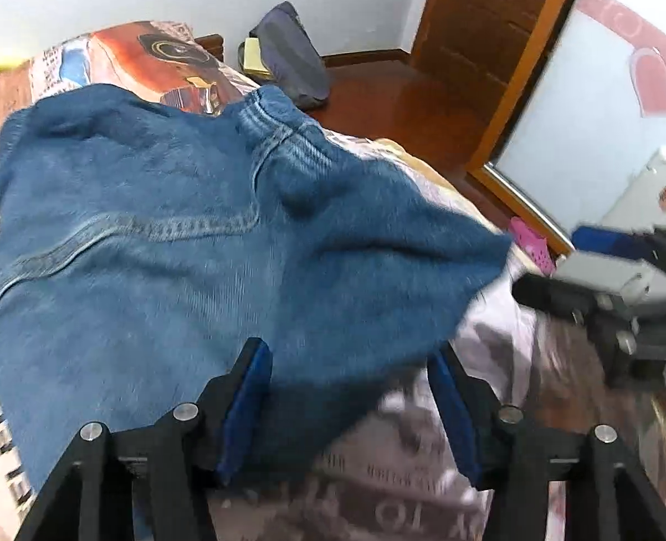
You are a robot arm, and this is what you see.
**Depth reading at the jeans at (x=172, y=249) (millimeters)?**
140 mm

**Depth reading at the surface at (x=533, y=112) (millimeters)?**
900 mm

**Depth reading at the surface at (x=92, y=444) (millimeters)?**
57 mm

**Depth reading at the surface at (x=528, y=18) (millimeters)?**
1063 mm

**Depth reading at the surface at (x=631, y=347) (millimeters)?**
76 mm

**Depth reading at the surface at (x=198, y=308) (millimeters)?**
132 mm

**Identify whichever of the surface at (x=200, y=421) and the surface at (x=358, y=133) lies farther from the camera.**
The surface at (x=358, y=133)

